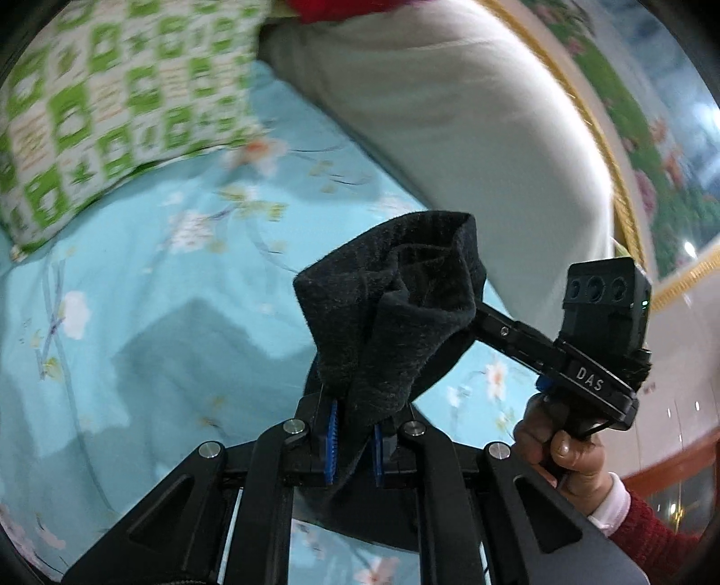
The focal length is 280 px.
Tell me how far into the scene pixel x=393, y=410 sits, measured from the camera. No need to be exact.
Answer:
approximately 9 cm
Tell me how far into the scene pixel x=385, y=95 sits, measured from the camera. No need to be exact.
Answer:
approximately 36 cm
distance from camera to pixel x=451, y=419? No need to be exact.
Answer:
approximately 38 cm
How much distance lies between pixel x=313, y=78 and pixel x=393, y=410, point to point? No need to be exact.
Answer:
approximately 53 cm
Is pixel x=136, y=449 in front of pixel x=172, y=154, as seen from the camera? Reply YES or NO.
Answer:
YES
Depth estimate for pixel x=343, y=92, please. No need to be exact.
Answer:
approximately 38 cm
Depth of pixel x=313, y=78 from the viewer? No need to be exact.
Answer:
approximately 37 cm
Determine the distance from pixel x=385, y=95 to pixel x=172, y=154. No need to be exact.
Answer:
approximately 34 cm
